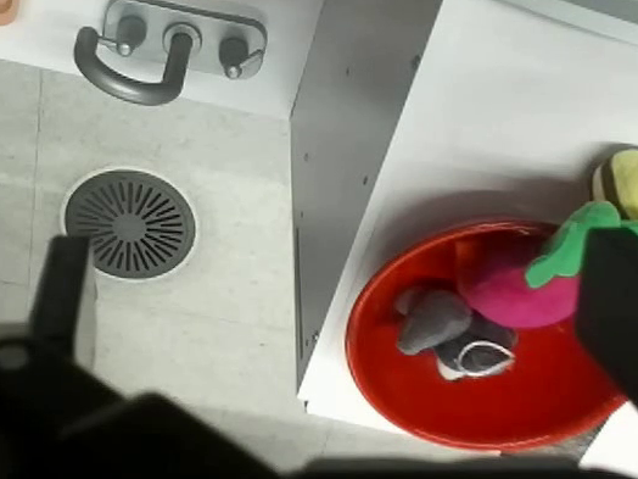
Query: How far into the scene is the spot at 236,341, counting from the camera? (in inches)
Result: Around 68.8 inches.
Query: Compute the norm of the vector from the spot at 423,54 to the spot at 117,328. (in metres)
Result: ~1.360 metres
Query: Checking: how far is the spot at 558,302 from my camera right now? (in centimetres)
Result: It's roughly 47.0 centimetres from the lens.
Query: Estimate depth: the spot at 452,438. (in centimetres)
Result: The depth is 55.7 centimetres.
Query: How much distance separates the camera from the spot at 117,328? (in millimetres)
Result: It's roughly 1720 millimetres from the lens.
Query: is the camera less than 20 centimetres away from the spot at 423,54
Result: No.
